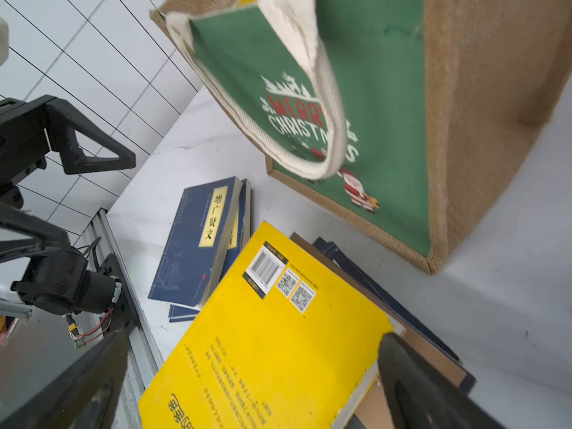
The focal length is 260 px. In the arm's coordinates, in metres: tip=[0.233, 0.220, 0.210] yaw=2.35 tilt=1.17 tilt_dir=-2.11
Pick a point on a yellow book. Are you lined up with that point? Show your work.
Yellow book: at (271, 361)
Spot straight below the gripper: (332, 370)
Offset right in the picture ~ -0.047 m
Offset up in the picture ~ 0.008 m
Picture right, in the arm's axes = (cos(yaw), sin(yaw)) = (cos(2.35), sin(2.35)) = (-0.703, 0.711)
Picture up, in the arm's axes = (-sin(yaw), cos(yaw)) = (-0.711, -0.703)
Move = offset right * picture right + offset up * picture up = -0.047 * (-0.703, 0.711) + 0.008 * (-0.711, -0.703) = (0.027, -0.039) m
Goal = tip + move = (0.233, 0.220) + (0.027, -0.039) = (0.260, 0.181) m
Length of the move = sqrt(0.027**2 + (-0.039)**2) = 0.047 m
Lined up (within 0.02 m)? 0.047 >= 0.02, so no
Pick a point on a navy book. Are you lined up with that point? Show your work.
Navy book: at (192, 261)
Spot straight below the gripper: (332, 370)
Offset right in the picture ~ -0.198 m
Offset up in the picture ~ 0.138 m
Picture right, in the arm's axes = (cos(yaw), sin(yaw)) = (cos(2.35), sin(2.35)) = (-0.703, 0.711)
Picture up, in the arm's axes = (-sin(yaw), cos(yaw)) = (-0.711, -0.703)
Move = offset right * picture right + offset up * picture up = -0.198 * (-0.703, 0.711) + 0.138 * (-0.711, -0.703) = (0.041, -0.238) m
Goal = tip + move = (0.233, 0.220) + (0.041, -0.238) = (0.274, -0.018) m
Length of the move = sqrt(0.041**2 + (-0.238)**2) = 0.242 m
Lined up (within 0.02 m)? 0.242 >= 0.02, so no
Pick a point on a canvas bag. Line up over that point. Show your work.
Canvas bag: at (393, 87)
Spot straight below the gripper: (332, 370)
Offset right in the picture ~ 0.077 m
Offset up in the picture ~ 0.099 m
Picture right, in the arm's axes = (cos(yaw), sin(yaw)) = (cos(2.35), sin(2.35)) = (-0.703, 0.711)
Picture up, in the arm's axes = (-sin(yaw), cos(yaw)) = (-0.711, -0.703)
Move = offset right * picture right + offset up * picture up = 0.077 * (-0.703, 0.711) + 0.099 * (-0.711, -0.703) = (-0.125, -0.015) m
Goal = tip + move = (0.233, 0.220) + (-0.125, -0.015) = (0.108, 0.205) m
Length of the move = sqrt((-0.125)**2 + (-0.015)**2) = 0.126 m
Lined up before the move (within 0.02 m)? 0.126 >= 0.02, so no
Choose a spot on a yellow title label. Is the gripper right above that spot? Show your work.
Yellow title label: at (220, 192)
Spot straight below the gripper: (332, 370)
Offset right in the picture ~ -0.152 m
Offset up in the picture ~ 0.232 m
Picture right, in the arm's axes = (cos(yaw), sin(yaw)) = (cos(2.35), sin(2.35)) = (-0.703, 0.711)
Picture up, in the arm's axes = (-sin(yaw), cos(yaw)) = (-0.711, -0.703)
Move = offset right * picture right + offset up * picture up = -0.152 * (-0.703, 0.711) + 0.232 * (-0.711, -0.703) = (-0.058, -0.271) m
Goal = tip + move = (0.233, 0.220) + (-0.058, -0.271) = (0.175, -0.051) m
Length of the move = sqrt((-0.058)**2 + (-0.271)**2) = 0.277 m
Lined up (within 0.02 m)? 0.277 >= 0.02, so no
